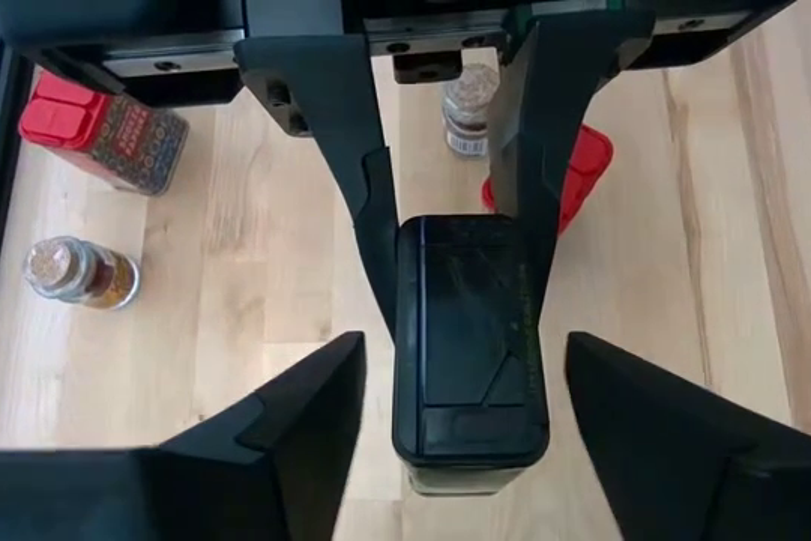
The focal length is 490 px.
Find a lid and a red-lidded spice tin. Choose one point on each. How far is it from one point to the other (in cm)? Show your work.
Lid: at (63, 113), depth ≈ 28.2 cm
Red-lidded spice tin: at (120, 137), depth ≈ 30.7 cm
Offset in the image plane ≈ 2.0 cm
Depth offset = 30.7 − 28.2 = 2.5 cm
Total distance = √(offset in the image plane² + depth offset²) = √(2.0² + 2.5²) = 3.2 cm
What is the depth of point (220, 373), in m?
0.323
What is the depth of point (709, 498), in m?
0.062
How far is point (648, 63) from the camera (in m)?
0.156
